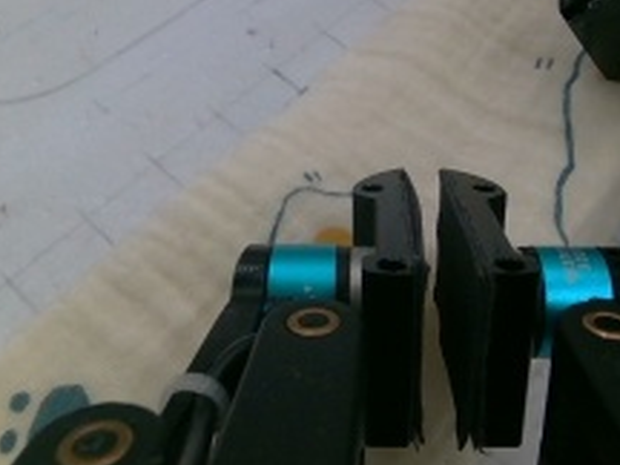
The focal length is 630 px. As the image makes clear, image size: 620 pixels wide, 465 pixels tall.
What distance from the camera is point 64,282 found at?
0.14 meters

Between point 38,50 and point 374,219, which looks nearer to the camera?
point 374,219

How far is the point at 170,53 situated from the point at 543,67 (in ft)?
0.32

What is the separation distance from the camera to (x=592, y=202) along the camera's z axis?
0.342 feet

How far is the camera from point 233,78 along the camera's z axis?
0.16 metres

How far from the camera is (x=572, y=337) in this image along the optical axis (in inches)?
2.57

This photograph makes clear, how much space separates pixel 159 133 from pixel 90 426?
0.10m

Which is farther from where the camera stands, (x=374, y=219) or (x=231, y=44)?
(x=231, y=44)

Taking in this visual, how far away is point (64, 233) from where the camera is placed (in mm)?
140

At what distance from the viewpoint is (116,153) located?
150 millimetres

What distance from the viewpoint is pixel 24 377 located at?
0.301 ft

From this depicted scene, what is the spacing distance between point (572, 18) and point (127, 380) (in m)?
0.10

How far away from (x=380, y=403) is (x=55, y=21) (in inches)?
5.52

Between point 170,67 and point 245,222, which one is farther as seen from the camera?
point 170,67

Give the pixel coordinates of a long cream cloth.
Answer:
[443,67]

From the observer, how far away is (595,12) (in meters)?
0.11

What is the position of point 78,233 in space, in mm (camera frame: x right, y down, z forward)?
(-50, 0, 140)

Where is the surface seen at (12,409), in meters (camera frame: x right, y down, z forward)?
(-0.040, 0.024, 0.089)
